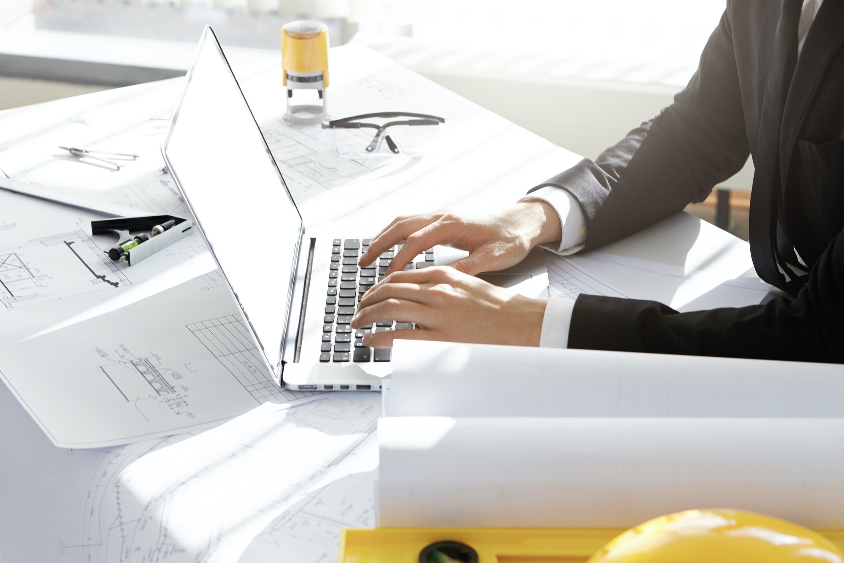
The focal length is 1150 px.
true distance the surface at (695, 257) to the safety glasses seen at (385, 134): 43.8 cm
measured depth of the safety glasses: 140.8 cm
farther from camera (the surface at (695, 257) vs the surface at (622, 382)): the surface at (695, 257)
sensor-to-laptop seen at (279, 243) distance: 107.0 cm
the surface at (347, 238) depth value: 114.7 cm
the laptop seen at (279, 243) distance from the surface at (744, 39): 50.2 cm
